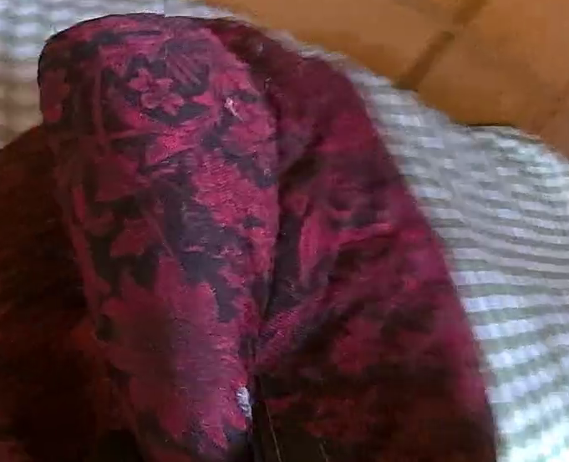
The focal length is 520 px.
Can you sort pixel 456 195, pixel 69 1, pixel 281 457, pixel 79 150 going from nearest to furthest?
1. pixel 281 457
2. pixel 79 150
3. pixel 69 1
4. pixel 456 195

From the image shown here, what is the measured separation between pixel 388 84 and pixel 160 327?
60.6cm

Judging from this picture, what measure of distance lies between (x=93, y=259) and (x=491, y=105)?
0.885 meters

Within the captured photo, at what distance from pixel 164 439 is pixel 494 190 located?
690mm

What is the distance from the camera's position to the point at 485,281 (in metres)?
0.489

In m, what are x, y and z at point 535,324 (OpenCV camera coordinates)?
(0.275, 0.094, 0.506)

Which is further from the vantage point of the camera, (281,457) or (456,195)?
(456,195)

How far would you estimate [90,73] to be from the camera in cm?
12.3

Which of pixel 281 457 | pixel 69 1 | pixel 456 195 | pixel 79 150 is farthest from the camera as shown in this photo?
pixel 456 195

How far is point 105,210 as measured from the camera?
11.1cm

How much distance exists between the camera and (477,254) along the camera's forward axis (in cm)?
51.8

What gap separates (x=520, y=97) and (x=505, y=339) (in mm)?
584

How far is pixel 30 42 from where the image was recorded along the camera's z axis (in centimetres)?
34.4

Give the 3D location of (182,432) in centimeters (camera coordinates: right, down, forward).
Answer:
(-1.8, 3.7, 9.0)

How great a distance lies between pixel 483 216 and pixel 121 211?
579 millimetres

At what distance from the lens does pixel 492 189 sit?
2.256 ft

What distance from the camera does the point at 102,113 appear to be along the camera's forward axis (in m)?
0.119

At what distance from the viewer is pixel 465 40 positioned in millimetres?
709

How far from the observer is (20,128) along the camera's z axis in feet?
0.942

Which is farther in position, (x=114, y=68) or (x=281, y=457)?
(x=114, y=68)

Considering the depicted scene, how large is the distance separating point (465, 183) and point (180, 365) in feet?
1.983

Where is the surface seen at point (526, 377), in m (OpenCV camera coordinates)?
(0.228, 0.128, 0.427)

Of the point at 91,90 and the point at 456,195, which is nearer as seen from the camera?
the point at 91,90
